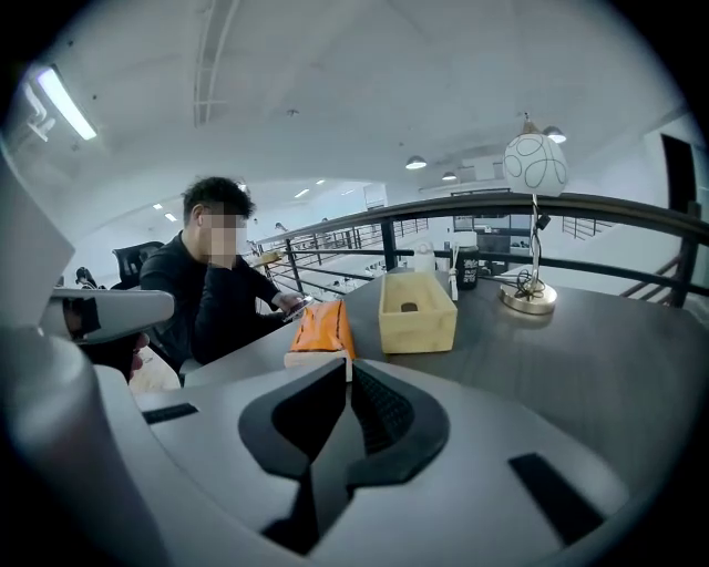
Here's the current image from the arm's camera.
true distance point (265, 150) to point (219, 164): 86.0 cm
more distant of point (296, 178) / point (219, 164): point (296, 178)
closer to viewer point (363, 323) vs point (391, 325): point (391, 325)
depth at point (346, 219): 102.3 cm
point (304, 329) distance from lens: 28.0 cm
